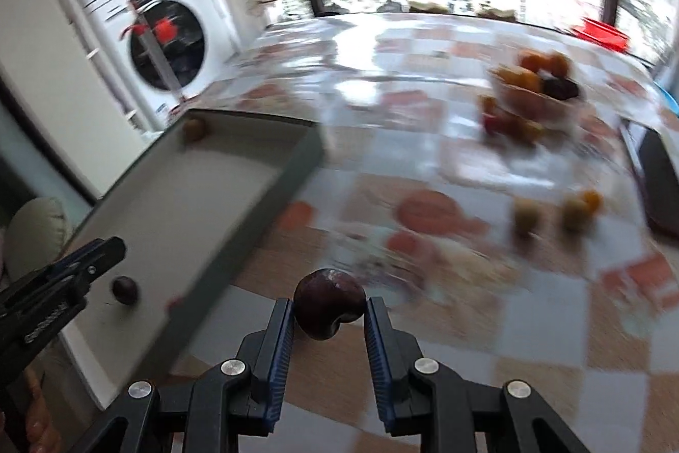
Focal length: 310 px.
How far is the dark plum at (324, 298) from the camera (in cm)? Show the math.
Actual span: about 2.4 cm
Edges: (307, 274), (342, 323)
Apparent span = sqrt((342 - 307)^2 + (323 - 274)^2) = 60 px
Distance from the camera = focal length * actual span / apparent span = 310 * 2.4 / 60 = 12.4 cm
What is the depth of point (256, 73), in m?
0.447
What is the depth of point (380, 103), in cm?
32.2
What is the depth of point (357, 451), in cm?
14.4
